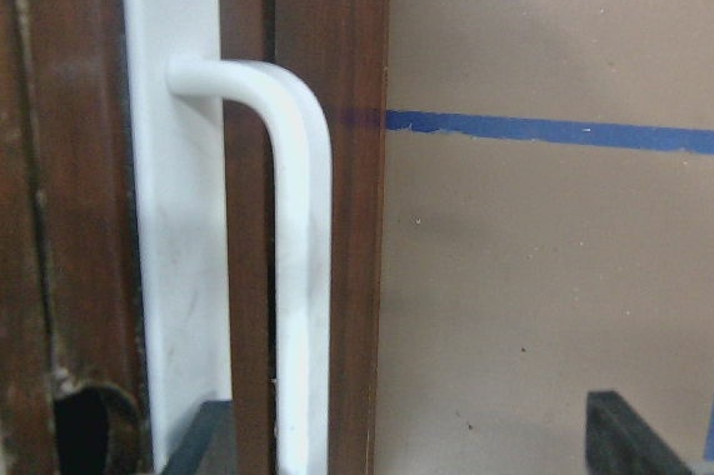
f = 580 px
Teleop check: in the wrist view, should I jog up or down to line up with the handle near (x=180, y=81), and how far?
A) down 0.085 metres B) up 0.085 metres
B) up 0.085 metres

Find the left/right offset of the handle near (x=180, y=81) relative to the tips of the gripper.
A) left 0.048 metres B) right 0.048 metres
A) left 0.048 metres

